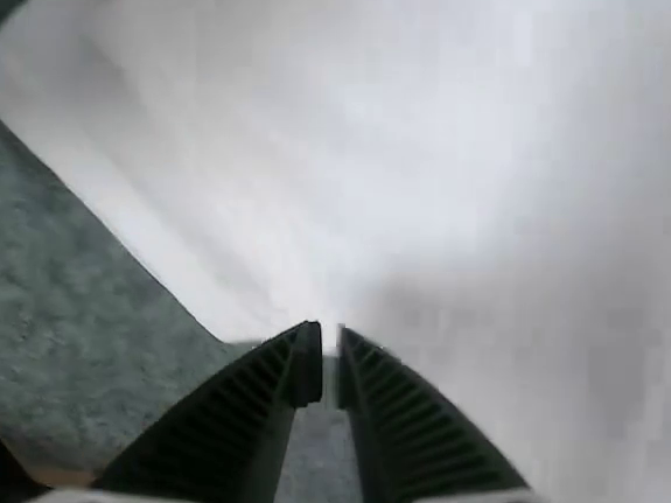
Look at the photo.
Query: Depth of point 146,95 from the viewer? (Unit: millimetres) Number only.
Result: 148
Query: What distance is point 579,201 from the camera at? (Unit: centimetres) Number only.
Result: 15.4
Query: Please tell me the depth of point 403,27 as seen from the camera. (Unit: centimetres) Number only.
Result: 13.6
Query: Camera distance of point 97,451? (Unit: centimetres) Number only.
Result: 21.7
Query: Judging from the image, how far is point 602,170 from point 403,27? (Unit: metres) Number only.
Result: 0.070
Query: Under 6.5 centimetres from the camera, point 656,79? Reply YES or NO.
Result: NO
